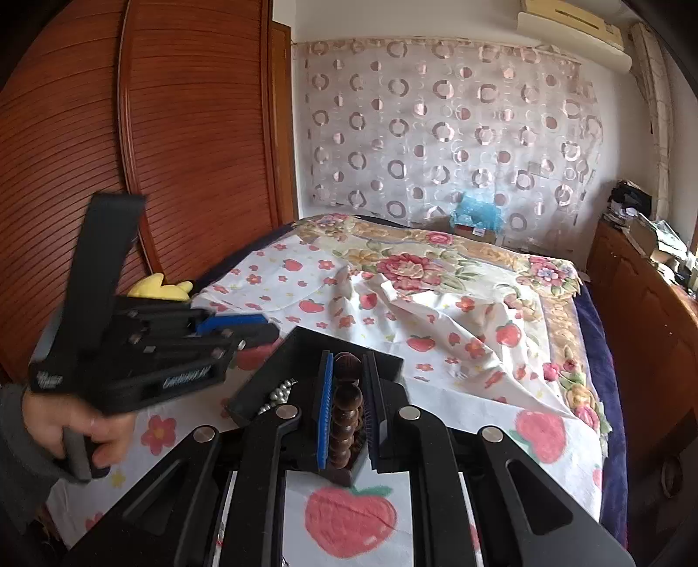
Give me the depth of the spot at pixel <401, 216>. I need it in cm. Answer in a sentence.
The camera sees the spot at pixel <401, 216> at a depth of 199.8 cm.
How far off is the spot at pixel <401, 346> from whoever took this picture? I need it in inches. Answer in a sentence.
Along the camera's viewing axis, the spot at pixel <401, 346> is 27.5 in out.
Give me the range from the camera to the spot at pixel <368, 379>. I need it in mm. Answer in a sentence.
Measured from the camera, the spot at pixel <368, 379> is 98 mm away.
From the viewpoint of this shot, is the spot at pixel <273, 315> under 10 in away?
Nope.
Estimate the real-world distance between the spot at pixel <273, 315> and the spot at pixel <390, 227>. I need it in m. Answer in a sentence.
The direct distance between the spot at pixel <273, 315> and the spot at pixel <390, 227> works out to 0.860 m.
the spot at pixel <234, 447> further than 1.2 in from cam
Yep.
